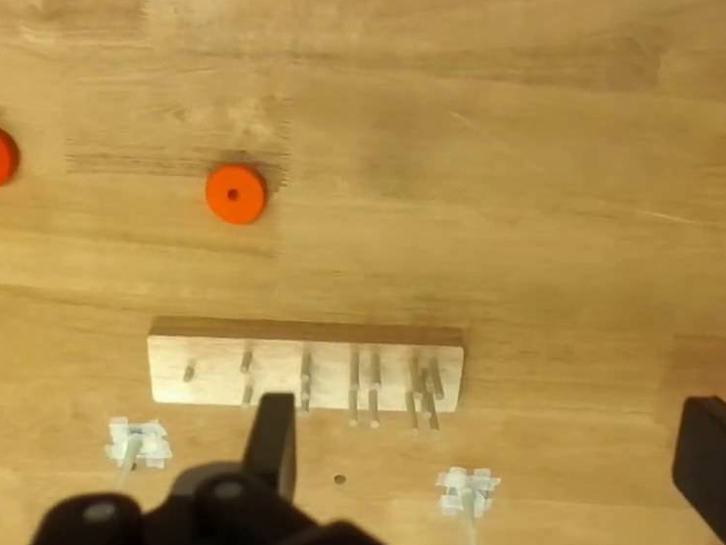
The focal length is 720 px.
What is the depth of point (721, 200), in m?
0.46
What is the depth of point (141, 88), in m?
0.42
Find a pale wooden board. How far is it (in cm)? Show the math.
Pixel: (203, 343)
Edge pixels: (149, 363), (461, 375)
Size in the image = √((461 − 149)² + (375 − 363)²) = 312 px
Actual size ≈ 21.4 cm
Depth = focal length × actual size / size in the image = 720 × 21.4 / 312 = 49.4 cm
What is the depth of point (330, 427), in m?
0.53
